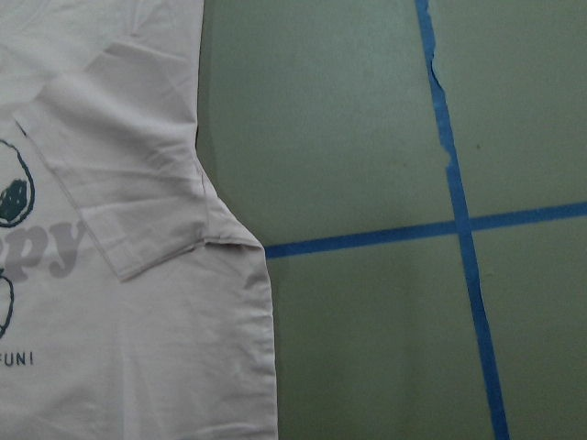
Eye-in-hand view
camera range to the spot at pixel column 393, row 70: 12.9 in.
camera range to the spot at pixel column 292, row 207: 12.7 in.
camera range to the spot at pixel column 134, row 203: 13.1 in.
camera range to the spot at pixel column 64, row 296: 12.9 in.
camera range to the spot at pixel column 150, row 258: 12.7 in.
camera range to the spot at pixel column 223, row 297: 12.5 in.
